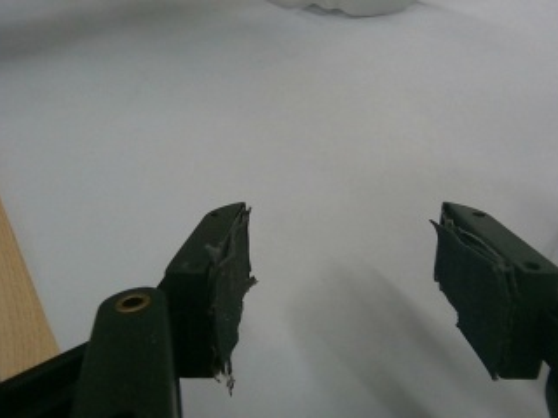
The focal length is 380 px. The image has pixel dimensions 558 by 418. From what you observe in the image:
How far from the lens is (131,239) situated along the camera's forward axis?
15.3 centimetres

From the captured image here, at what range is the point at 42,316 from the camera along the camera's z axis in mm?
138

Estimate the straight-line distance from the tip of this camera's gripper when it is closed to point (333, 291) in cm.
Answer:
2.9

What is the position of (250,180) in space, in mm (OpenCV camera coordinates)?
(-12, -12, 167)

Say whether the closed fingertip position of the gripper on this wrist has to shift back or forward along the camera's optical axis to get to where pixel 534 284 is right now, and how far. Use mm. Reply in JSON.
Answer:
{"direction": "back", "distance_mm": 49}

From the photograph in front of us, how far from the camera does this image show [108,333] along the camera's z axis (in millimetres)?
61

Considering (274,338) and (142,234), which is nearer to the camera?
(274,338)

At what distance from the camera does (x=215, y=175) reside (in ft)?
0.560

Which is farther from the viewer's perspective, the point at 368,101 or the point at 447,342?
the point at 368,101

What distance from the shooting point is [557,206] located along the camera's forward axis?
0.140 meters

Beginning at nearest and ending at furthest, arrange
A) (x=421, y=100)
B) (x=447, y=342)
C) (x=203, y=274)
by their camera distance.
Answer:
(x=203, y=274) → (x=447, y=342) → (x=421, y=100)

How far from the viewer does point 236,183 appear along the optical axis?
0.166m

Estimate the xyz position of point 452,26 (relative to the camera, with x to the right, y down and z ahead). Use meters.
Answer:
(0.111, -0.117, 0.233)

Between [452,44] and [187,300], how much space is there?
225 millimetres

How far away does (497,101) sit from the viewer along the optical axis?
183 millimetres

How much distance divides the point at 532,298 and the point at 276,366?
77mm

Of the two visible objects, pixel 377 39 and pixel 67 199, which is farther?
pixel 377 39

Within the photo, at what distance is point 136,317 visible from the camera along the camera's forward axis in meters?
0.064

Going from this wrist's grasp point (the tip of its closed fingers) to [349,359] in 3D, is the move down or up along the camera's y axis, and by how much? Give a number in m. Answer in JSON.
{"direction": "down", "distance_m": 0.040}

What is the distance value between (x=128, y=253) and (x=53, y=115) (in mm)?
110

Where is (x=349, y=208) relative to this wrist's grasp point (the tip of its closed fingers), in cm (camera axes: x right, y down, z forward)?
(1.0, -0.7, 4.0)

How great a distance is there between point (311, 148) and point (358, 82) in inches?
2.31

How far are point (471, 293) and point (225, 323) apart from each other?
50 mm

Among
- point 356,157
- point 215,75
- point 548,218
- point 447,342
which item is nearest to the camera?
point 447,342

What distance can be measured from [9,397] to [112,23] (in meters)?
0.279

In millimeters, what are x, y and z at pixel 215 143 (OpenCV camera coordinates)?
(-30, -31, 184)

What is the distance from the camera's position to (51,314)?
0.448 feet
